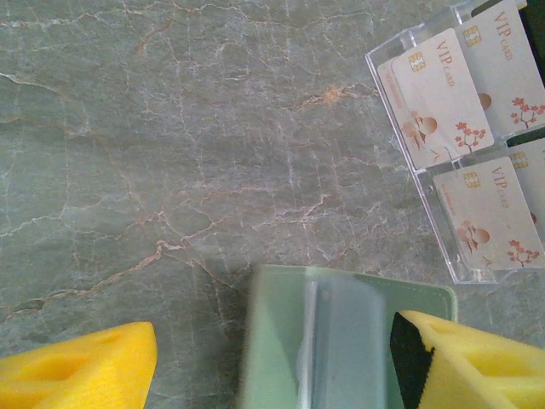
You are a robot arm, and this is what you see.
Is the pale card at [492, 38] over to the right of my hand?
Yep.

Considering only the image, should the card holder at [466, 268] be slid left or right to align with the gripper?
left

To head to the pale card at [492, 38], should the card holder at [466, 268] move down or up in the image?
up

